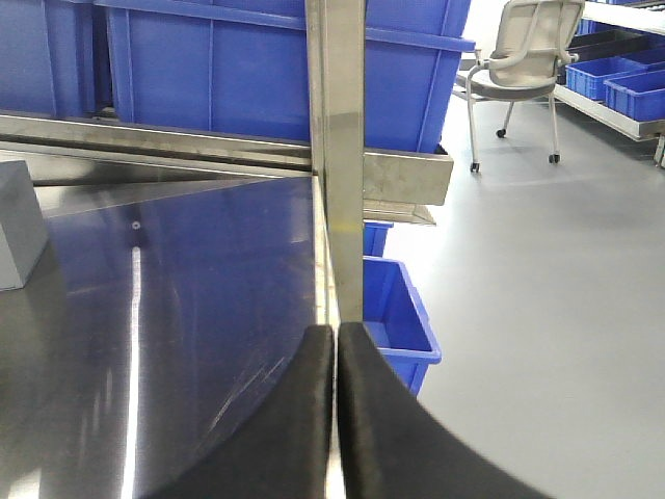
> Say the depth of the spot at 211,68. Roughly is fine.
26 inches from the camera.
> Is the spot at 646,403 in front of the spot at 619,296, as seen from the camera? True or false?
True
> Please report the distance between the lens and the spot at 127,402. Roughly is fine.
Close to 12 inches.
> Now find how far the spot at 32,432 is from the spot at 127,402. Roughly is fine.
2 inches or so.
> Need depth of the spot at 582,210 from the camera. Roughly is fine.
About 90 inches from the camera.
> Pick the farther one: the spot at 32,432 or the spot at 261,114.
The spot at 261,114 is further away.
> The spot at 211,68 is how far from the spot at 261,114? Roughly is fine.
~3 inches
